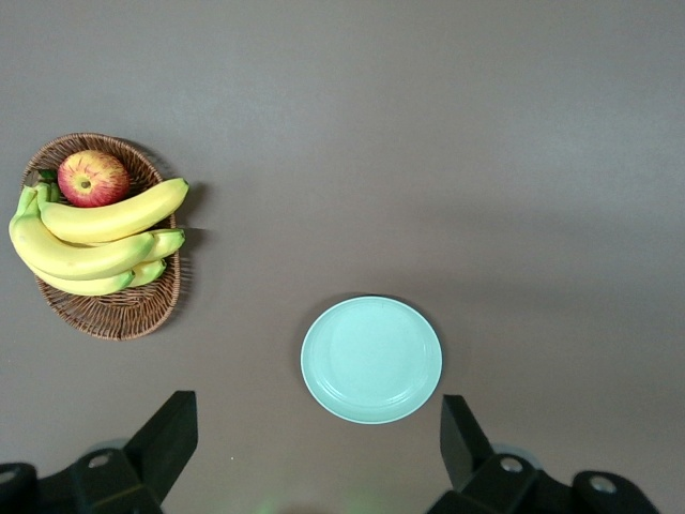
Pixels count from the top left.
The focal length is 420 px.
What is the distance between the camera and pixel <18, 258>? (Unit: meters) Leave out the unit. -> 0.595
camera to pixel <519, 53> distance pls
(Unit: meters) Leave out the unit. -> 0.503
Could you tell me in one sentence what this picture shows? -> A wicker basket with bananas and an apple sits on a plain grey surface near an empty light turquoise plate, with black gripper parts visible along the bottom edge.
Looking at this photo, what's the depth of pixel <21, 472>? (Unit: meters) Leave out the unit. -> 0.098
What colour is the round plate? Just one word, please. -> Turquoise
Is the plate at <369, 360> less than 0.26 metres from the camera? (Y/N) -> N
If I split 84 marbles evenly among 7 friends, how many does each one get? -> Each friend gets 12 marbles.
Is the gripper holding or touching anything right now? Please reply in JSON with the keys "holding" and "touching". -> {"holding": null, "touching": null}
